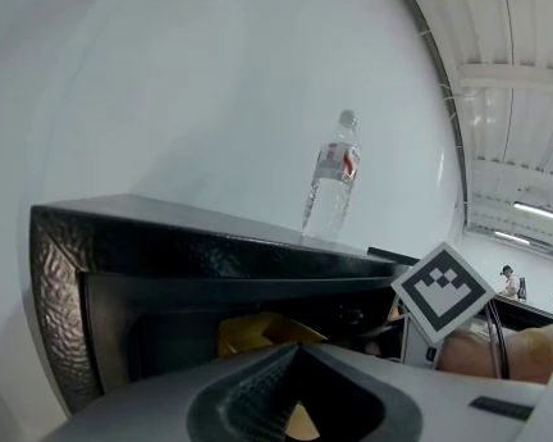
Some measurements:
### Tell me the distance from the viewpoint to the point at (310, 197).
About 12.1 inches

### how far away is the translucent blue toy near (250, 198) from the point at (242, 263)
No translucent blue toy in this image

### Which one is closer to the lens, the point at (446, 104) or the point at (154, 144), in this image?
The point at (154, 144)

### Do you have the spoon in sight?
No

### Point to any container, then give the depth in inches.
(255, 333), 10.2 inches

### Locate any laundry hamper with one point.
Laundry hamper not found

